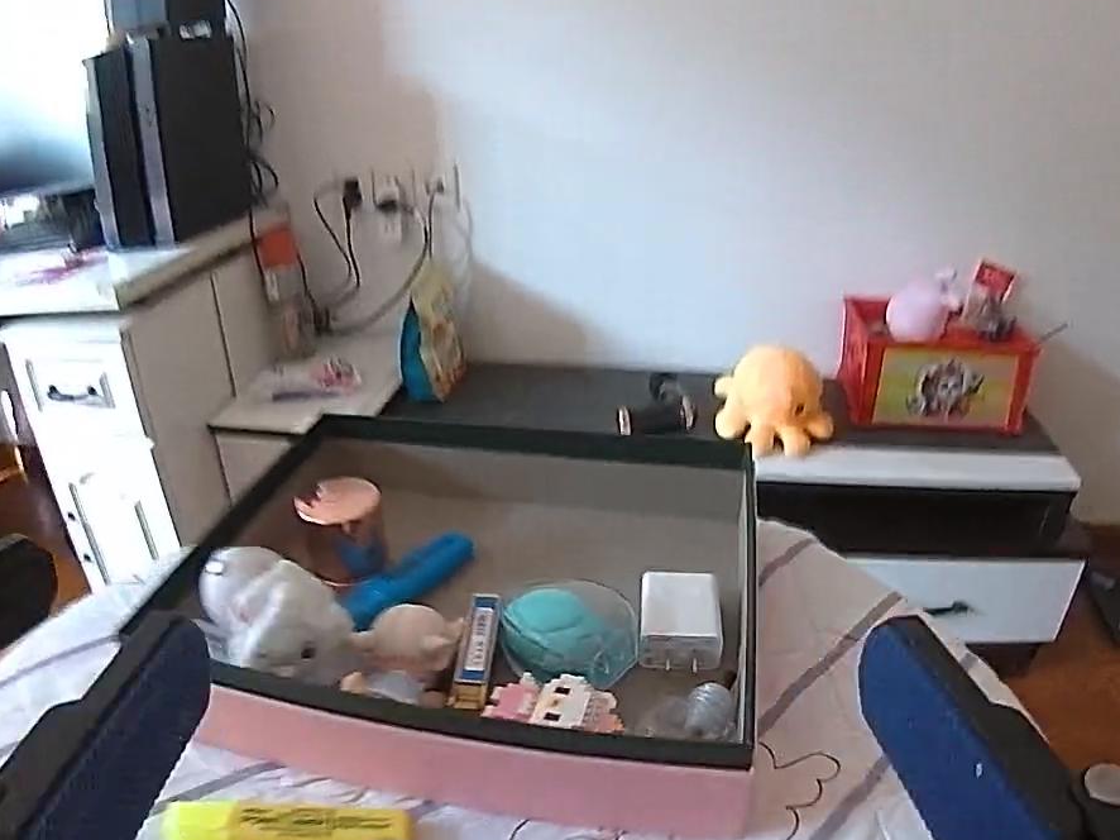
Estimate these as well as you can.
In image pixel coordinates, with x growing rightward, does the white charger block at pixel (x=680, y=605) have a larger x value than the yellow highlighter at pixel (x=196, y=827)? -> Yes
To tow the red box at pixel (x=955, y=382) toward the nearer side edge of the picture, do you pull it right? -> Yes
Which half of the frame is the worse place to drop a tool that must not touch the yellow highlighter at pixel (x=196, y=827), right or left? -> Left
